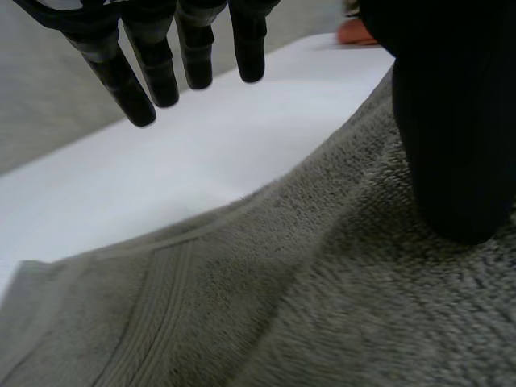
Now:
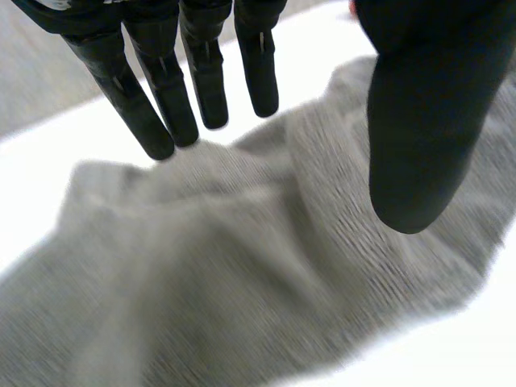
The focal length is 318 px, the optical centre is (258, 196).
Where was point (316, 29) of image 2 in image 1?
[305, 59]
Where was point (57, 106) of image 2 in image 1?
[7, 162]
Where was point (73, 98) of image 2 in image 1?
[28, 151]
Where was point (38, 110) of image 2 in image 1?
out of view
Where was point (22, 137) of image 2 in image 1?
out of view
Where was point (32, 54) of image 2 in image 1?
out of view
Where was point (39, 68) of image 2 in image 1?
out of view
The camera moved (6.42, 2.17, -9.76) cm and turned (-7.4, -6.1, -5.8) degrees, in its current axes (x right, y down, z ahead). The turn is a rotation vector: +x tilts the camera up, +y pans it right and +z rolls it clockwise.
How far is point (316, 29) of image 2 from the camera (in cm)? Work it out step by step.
Same point in image 1: (305, 59)
Lens distortion: small
Without the rotation = (305, 59) rotated by (7.4, 6.1, 5.8) degrees = (362, 11)
Disparity in x = 362 − 316 = 46 px
Pixels from centre = 362 − 258 = 104 px
Depth = (focal length × move right − pixels from centre × move ahead) / disparity = (318 × 6.42 − 104 × (-9.76)) / 46 = (2041.56 − (-1015.04)) / 46 = 3056.6 / 46 = 66.4 cm
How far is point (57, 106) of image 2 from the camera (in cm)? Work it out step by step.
Same point in image 1: (7, 162)
Lens distortion: small
Without the rotation = (7, 162) rotated by (7.4, 6.1, 5.8) degrees = (59, 101)
Disparity in y = 101 − 106 = -5 px, too small to triangulate
Estimated depth ≈ 59.4 cm
